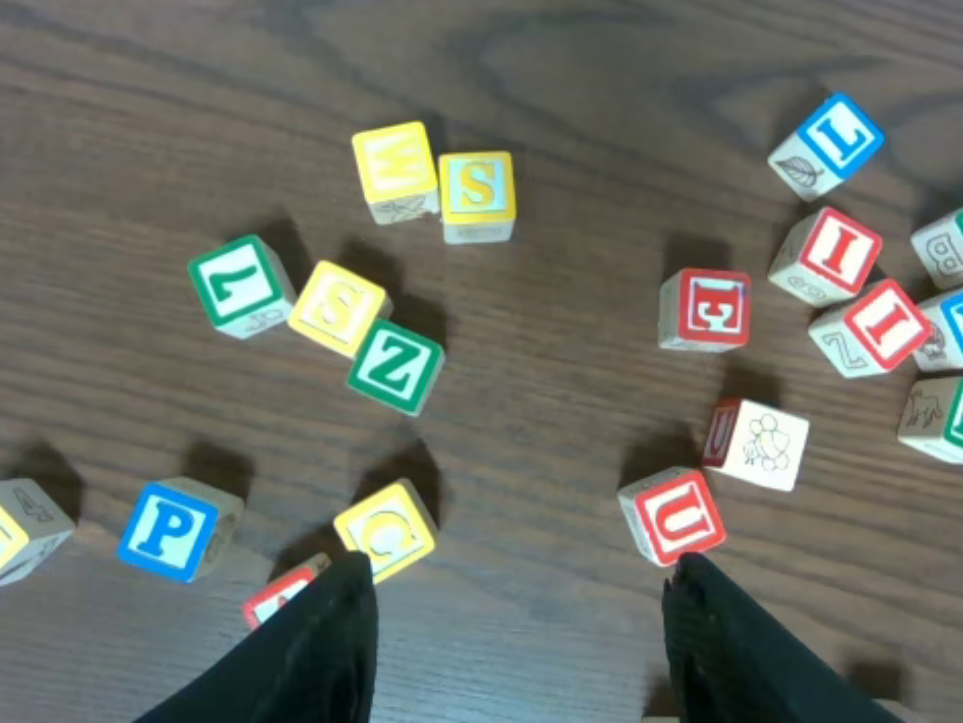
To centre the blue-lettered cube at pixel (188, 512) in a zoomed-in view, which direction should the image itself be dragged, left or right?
Right.
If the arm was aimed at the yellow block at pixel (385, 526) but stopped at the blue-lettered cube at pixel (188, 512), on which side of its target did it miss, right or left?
Left.
